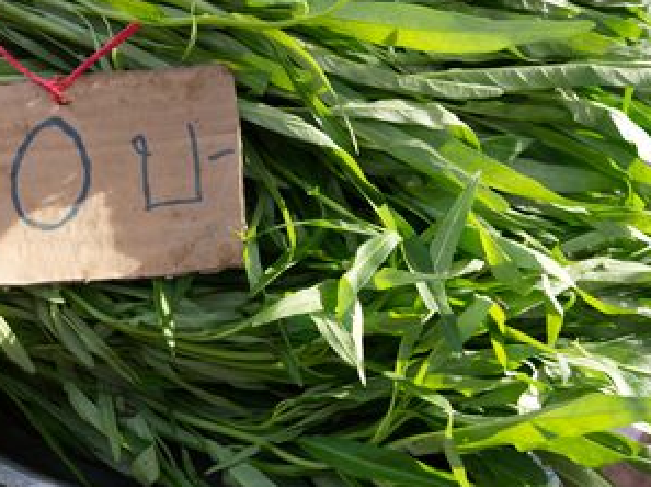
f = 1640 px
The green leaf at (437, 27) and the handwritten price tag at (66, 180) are 17.7 cm apart.
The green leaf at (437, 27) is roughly 1.7 cm across.
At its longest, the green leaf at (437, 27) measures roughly 12.2 cm.
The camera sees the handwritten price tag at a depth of 73.5 cm.
